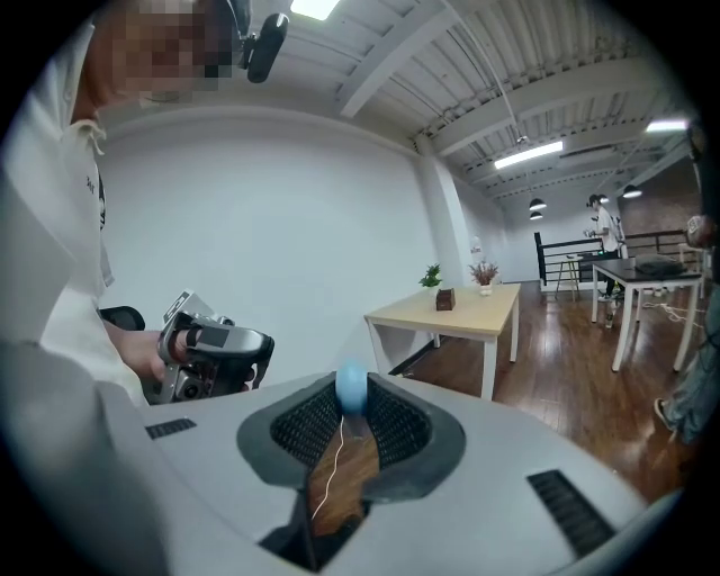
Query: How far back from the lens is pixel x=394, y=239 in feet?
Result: about 5.4 feet
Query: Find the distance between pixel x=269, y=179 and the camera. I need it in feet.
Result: about 3.4 feet
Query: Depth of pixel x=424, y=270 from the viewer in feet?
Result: about 6.3 feet
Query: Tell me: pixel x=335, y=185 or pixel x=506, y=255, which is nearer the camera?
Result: pixel x=335, y=185
